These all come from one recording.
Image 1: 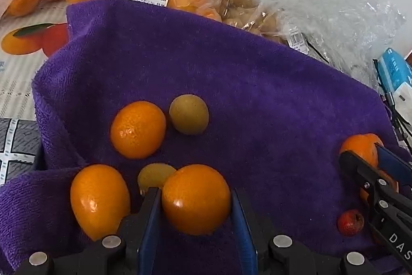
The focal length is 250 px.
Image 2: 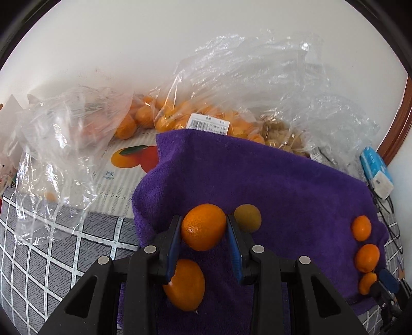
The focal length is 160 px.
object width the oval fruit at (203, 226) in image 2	0.03 meters
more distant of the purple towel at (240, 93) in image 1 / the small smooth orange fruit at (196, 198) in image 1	The purple towel
